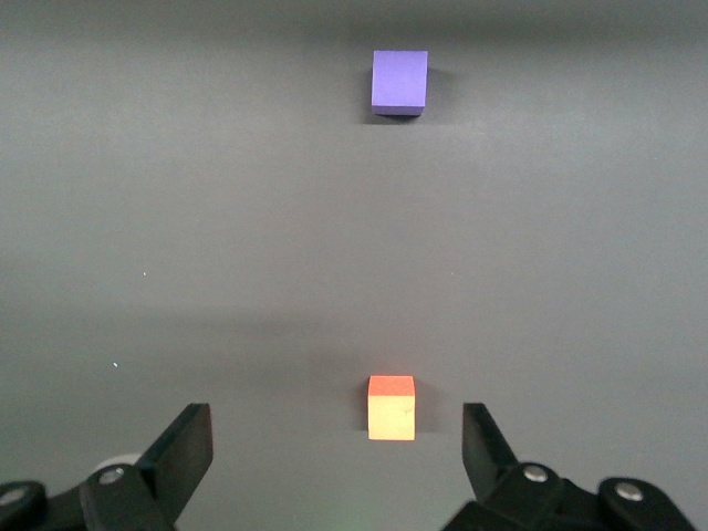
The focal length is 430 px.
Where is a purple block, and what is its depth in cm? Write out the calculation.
Pixel: (399, 80)
Edges: (372, 81), (426, 83)
Size in the image = sqrt((426 - 372)^2 + (83 - 81)^2) = 54 px
Physical size: about 6.1 cm
Distance = focal length * physical size / size in the image = 430 * 6.1 / 54 = 48.6 cm
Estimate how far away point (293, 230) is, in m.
0.58
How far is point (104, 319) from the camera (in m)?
0.62
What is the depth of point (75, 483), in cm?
66.9
